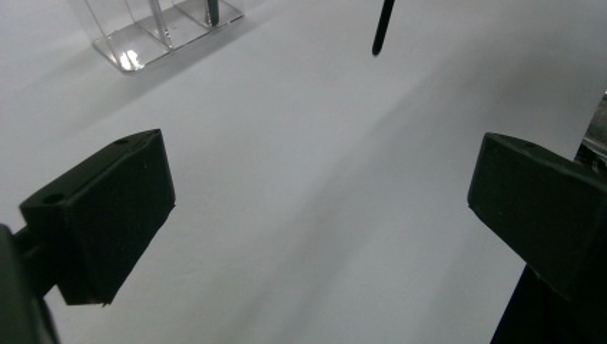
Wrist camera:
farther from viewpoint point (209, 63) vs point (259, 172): point (209, 63)
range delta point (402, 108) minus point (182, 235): 0.07 meters
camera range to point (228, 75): 0.25 meters
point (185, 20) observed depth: 0.25 meters
